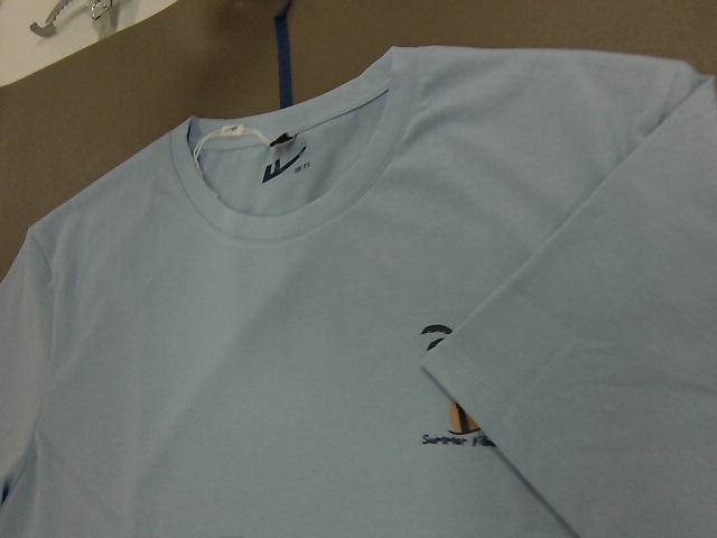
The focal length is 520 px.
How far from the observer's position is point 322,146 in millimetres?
346

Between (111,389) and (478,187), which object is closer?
(478,187)

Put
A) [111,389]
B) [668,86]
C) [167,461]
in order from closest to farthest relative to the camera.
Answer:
[668,86] → [167,461] → [111,389]

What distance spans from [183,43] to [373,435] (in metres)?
0.34

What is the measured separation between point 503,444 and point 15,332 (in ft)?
1.25

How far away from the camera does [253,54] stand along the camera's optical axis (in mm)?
387

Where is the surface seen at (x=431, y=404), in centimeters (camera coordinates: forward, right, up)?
(27.8, 3.9, -7.3)

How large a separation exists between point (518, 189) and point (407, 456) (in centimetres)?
15.8

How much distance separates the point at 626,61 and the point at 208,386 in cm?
31.3

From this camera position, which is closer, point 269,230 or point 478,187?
point 478,187

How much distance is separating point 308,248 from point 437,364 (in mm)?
111

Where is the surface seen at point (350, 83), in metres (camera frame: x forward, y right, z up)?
(0.349, -0.007, 0.124)

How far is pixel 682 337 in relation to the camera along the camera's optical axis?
242 mm

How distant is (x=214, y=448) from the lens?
31.9 centimetres

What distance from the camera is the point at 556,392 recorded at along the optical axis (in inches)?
10.06

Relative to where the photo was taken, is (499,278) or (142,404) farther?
(142,404)

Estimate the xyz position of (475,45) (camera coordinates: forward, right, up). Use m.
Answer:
(0.322, 0.072, 0.138)

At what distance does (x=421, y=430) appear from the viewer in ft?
0.91

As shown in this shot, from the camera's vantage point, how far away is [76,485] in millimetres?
352

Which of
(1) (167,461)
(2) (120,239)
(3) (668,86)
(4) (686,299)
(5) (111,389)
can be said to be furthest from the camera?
(2) (120,239)

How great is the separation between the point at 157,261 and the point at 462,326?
22.6 cm

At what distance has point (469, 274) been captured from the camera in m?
0.29

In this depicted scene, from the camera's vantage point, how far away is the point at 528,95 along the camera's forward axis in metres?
0.30
